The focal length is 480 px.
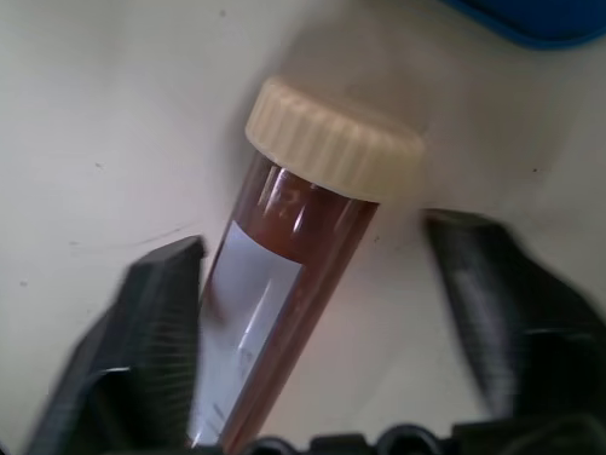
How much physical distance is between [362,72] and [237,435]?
8.8 centimetres

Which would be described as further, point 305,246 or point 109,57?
point 109,57

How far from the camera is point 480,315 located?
0.079m

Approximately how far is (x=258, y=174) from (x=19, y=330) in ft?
0.403

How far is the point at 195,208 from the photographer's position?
0.424 feet

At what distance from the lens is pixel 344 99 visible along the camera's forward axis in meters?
0.109

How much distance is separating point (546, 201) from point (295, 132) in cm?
5.3

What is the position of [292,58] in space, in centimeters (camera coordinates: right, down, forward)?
(-0.3, -4.0, 11.2)

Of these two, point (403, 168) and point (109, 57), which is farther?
point (109, 57)

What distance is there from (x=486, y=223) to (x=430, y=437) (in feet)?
0.151

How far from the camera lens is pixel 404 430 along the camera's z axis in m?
0.062

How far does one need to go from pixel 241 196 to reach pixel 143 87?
5.0 centimetres

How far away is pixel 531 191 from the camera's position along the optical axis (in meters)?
0.098

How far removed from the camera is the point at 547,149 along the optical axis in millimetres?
96

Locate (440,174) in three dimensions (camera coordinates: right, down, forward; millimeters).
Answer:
(29, -11, 104)

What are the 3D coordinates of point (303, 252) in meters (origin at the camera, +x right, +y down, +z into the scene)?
(0.000, 0.005, 0.095)

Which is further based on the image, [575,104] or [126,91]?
[126,91]

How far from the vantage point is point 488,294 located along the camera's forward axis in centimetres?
7.8

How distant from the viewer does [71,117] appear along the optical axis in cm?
13.7

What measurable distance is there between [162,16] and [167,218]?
0.177 feet

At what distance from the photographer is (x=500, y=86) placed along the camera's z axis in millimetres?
97
